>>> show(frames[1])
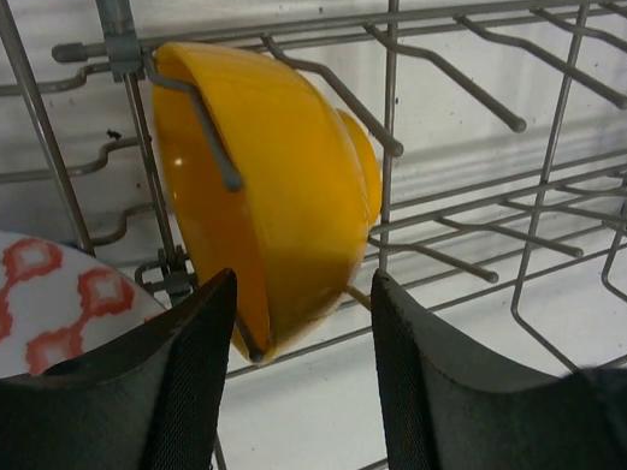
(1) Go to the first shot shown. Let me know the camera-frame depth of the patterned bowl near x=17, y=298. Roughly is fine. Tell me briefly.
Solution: 0.14 m, roughly.
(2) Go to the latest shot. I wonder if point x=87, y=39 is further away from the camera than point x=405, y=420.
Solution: yes
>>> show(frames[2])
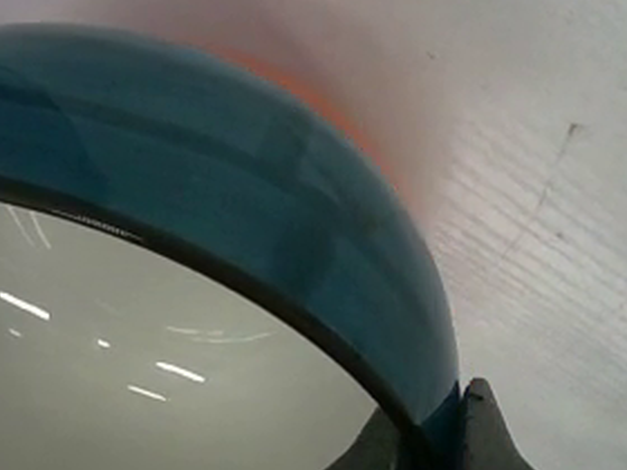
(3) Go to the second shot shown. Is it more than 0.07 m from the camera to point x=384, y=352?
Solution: yes
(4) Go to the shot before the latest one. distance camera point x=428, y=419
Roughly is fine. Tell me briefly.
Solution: Somewhere near 0.08 m.
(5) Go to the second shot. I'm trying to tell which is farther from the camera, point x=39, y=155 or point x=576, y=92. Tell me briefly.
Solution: Probably point x=576, y=92.
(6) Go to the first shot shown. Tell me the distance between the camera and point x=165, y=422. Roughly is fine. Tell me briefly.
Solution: I'd say 0.08 m.
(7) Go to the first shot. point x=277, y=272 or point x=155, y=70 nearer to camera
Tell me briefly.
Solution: That's point x=277, y=272.
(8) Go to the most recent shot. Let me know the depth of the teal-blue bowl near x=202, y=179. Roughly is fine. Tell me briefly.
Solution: Looks like 0.11 m.
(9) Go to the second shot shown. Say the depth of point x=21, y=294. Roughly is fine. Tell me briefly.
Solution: Roughly 0.17 m.
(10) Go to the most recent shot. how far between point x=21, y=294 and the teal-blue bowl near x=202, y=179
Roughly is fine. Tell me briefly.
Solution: It comes to 0.08 m.
